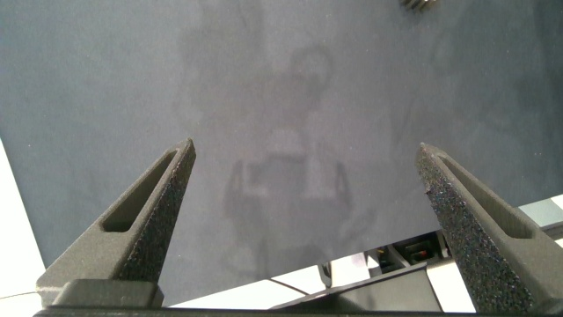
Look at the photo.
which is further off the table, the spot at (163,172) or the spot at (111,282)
The spot at (111,282)
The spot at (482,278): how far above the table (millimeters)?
223 mm
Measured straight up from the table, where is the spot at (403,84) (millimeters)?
0 mm
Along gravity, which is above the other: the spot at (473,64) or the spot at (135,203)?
The spot at (135,203)
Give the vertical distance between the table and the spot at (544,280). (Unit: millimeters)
238 mm
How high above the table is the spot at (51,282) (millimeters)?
240 mm
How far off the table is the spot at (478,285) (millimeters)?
221 mm
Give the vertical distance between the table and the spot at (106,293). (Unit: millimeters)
243 mm
